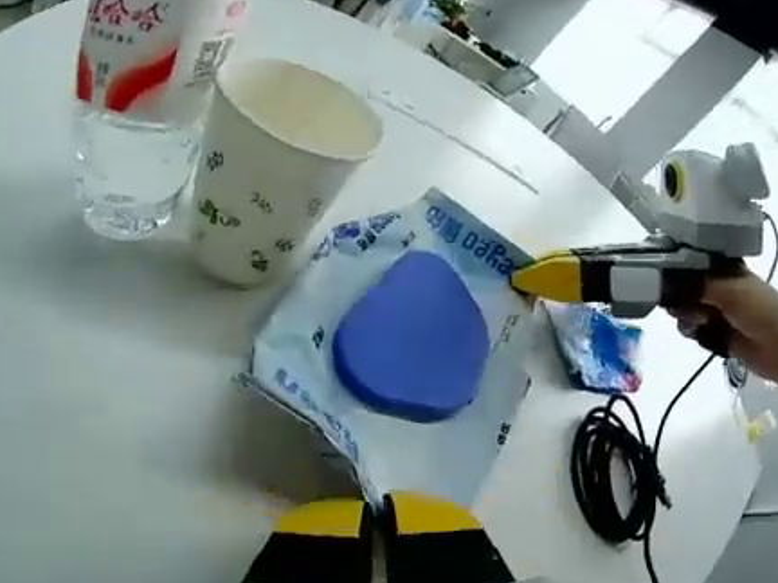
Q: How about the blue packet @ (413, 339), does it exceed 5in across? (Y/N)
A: N
